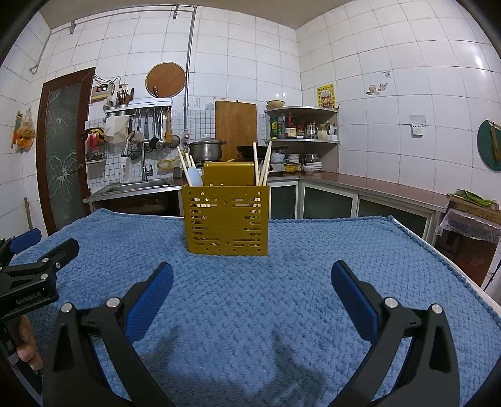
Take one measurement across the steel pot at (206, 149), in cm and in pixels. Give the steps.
Physical size ~ 22.8 cm
Endpoints: (189, 149), (221, 149)
Apparent size = 221 - 189 = 32 px
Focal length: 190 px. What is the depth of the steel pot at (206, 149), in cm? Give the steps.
Distance = focal length * physical size / apparent size = 190 * 22.8 / 32 = 135.4 cm
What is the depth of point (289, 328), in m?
0.182
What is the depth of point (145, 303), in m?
0.070
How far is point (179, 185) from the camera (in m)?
1.075
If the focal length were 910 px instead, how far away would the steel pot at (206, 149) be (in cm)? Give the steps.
Distance = focal length * physical size / apparent size = 910 * 22.8 / 32 = 648.4 cm
